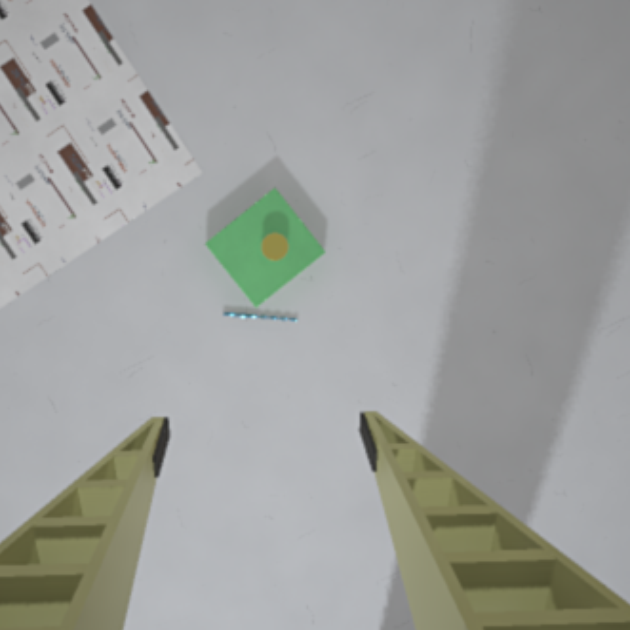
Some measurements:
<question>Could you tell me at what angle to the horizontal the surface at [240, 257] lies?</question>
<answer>0°</answer>
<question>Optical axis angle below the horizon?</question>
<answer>83°</answer>
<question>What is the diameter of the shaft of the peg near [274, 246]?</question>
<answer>2 centimetres</answer>
